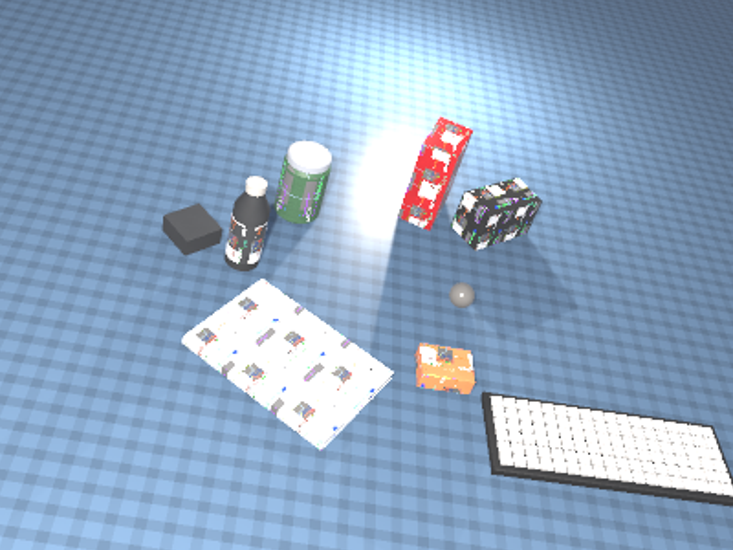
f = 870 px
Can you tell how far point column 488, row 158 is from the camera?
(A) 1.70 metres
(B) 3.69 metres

(A) 1.70 metres

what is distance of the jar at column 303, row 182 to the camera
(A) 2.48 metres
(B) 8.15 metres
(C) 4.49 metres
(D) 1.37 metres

(D) 1.37 metres

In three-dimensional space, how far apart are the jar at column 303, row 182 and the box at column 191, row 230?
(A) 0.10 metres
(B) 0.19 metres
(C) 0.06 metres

(B) 0.19 metres

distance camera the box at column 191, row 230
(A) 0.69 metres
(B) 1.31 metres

(B) 1.31 metres

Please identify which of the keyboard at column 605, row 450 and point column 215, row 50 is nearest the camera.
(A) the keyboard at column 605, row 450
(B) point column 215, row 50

(A) the keyboard at column 605, row 450

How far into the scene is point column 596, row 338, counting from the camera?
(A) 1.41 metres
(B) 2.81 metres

(A) 1.41 metres

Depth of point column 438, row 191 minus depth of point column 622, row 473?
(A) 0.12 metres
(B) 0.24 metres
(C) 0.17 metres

(B) 0.24 metres

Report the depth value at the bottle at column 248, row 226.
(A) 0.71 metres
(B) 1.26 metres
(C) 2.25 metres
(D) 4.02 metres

(B) 1.26 metres

